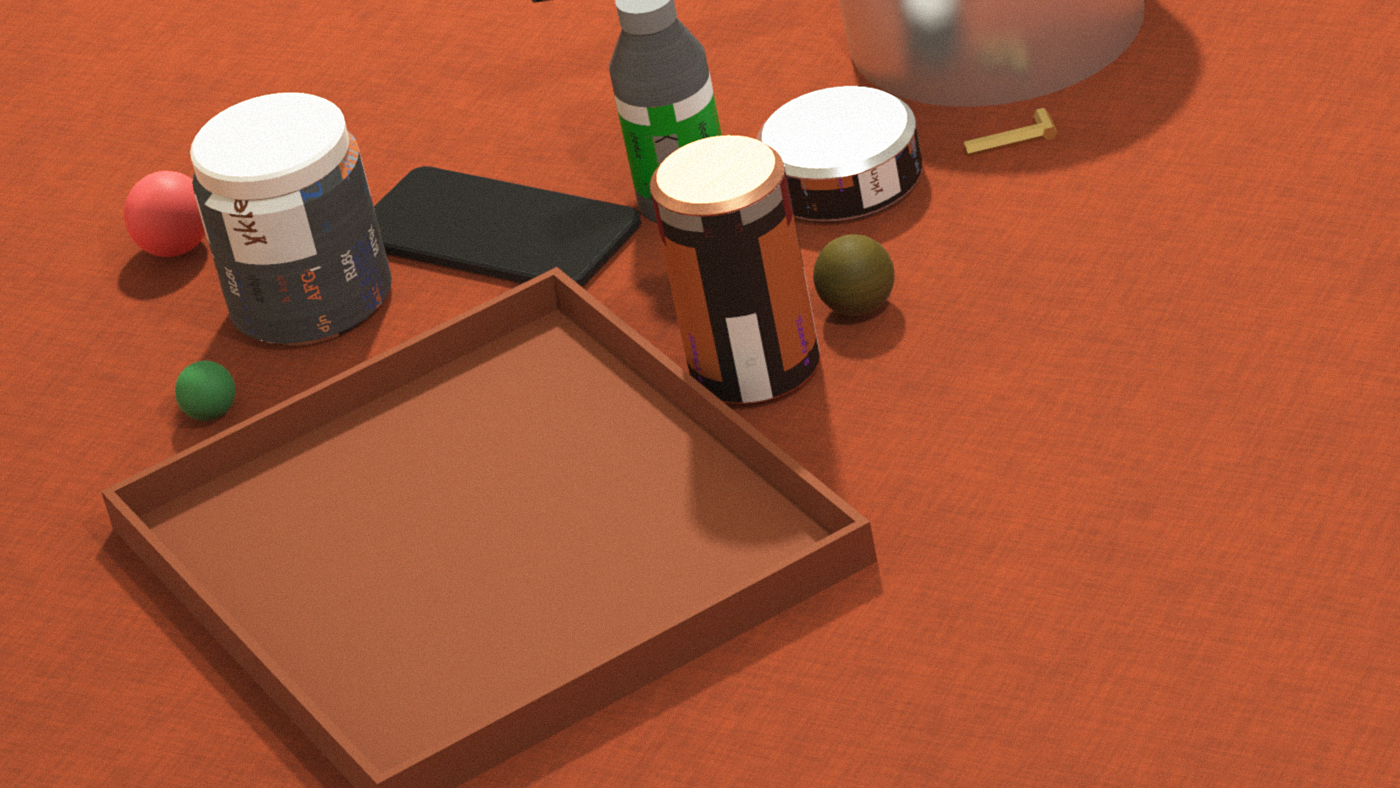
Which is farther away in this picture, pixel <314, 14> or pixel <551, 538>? Pixel <314, 14>
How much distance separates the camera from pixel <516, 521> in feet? 6.8 feet
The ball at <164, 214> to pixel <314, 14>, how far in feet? 0.8 feet
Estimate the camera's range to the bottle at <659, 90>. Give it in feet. 7.2 feet
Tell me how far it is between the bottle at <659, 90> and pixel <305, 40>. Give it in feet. 1.1 feet
